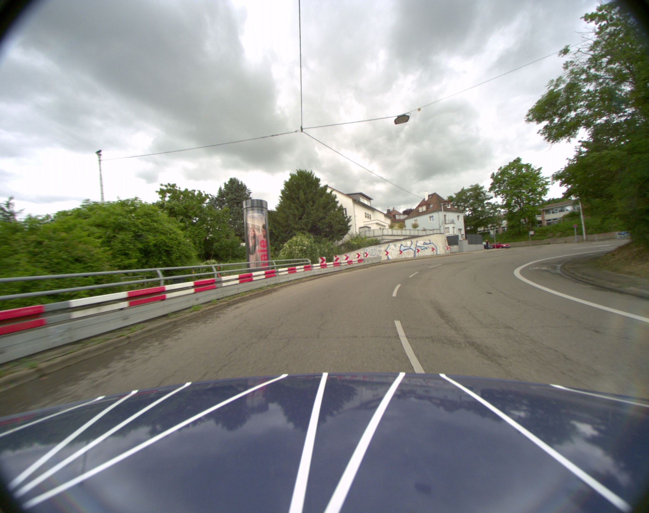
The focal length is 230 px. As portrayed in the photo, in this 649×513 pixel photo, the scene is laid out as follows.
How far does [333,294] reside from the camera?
9819mm

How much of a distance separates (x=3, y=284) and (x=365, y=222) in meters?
35.4

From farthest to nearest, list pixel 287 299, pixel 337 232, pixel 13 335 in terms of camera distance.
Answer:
pixel 337 232 → pixel 287 299 → pixel 13 335

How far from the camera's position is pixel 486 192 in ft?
204

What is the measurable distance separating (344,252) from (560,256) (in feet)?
69.2

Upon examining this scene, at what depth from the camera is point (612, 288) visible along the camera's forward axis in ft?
28.1

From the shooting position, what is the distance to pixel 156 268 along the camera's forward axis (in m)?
12.3

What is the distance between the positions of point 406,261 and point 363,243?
6397 millimetres

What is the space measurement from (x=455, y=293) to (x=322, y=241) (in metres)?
18.3

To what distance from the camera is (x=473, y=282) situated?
11789 millimetres

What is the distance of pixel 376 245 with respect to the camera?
31.4 metres

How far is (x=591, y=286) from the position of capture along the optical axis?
9.34 m

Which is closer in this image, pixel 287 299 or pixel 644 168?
pixel 287 299

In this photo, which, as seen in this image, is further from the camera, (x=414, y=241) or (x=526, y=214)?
(x=526, y=214)

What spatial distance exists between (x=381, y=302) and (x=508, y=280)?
8.61m

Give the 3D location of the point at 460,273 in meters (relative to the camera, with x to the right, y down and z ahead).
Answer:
(9.26, 1.00, 15.64)

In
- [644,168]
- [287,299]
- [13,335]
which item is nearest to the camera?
[13,335]

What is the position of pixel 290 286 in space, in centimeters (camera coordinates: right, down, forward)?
(-177, 136, 1141)

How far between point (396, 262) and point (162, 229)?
21.9 metres

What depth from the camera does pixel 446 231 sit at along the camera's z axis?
37.5 m

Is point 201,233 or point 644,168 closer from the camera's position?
point 644,168

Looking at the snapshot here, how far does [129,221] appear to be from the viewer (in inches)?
444

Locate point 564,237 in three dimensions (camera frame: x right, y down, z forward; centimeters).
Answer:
(4443, -394, 4246)
